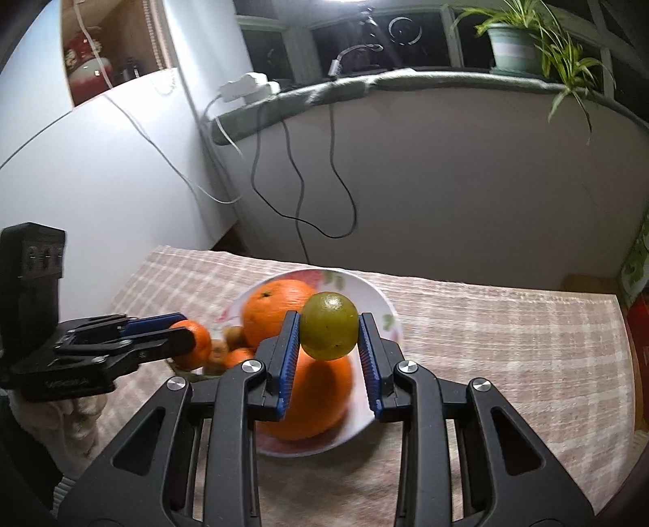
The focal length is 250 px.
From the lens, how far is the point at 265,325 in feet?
0.598

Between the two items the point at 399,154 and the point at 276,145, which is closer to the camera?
the point at 399,154

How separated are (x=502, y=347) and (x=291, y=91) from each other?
0.570 meters

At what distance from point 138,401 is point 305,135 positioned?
0.538m

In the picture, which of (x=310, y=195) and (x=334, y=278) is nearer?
(x=334, y=278)

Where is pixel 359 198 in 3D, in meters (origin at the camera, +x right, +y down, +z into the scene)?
(0.074, -0.131, 0.550)

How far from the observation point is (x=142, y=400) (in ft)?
0.653

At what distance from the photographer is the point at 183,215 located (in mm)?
577

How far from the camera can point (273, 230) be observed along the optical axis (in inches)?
28.03

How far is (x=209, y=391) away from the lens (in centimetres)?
7.1

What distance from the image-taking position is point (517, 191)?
0.382 m

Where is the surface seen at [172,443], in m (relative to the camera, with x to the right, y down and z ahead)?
(-0.040, 0.048, 0.041)

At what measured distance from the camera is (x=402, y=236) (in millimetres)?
574

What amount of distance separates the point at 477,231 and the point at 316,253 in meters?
0.435

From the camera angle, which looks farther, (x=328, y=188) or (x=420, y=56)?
(x=420, y=56)

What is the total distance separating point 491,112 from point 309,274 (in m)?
0.413

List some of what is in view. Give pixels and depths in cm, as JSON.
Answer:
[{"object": "green fruit", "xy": [329, 330], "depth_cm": 11.2}]

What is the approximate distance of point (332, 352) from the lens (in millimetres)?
115
